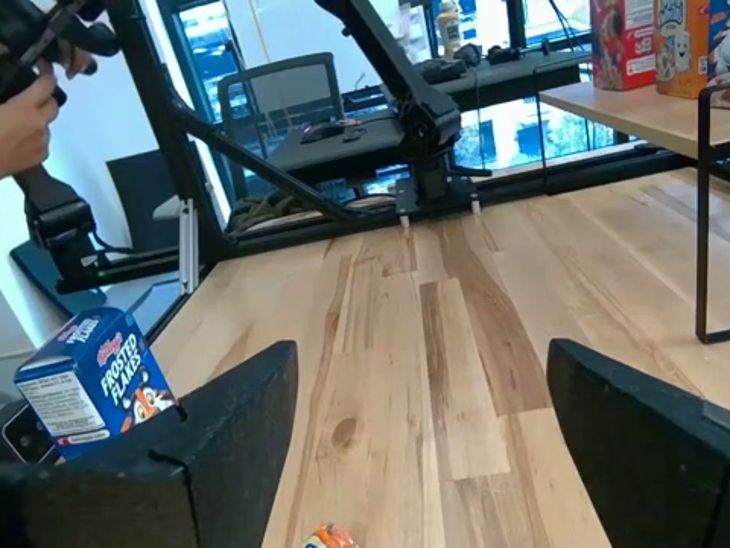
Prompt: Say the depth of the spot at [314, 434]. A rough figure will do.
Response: Estimated at 37 cm.

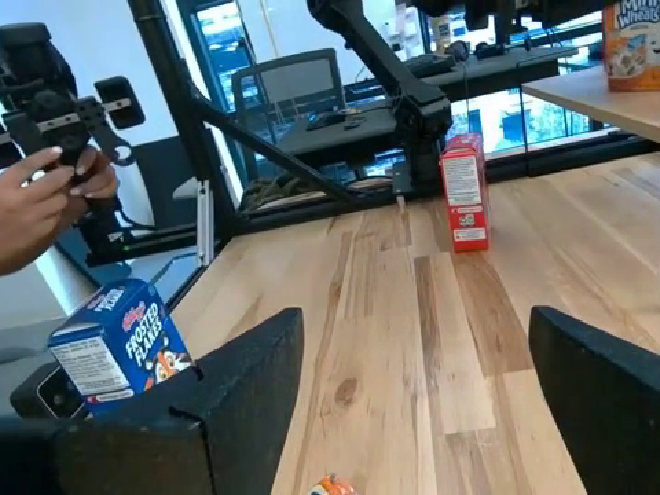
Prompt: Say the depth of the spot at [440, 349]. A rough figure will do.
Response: Estimated at 38 cm.

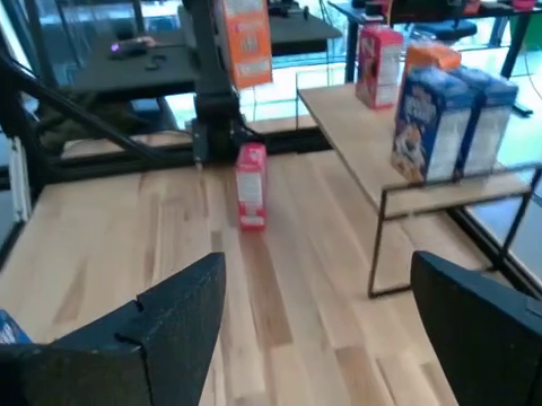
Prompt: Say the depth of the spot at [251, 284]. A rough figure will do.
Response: Estimated at 53 cm.

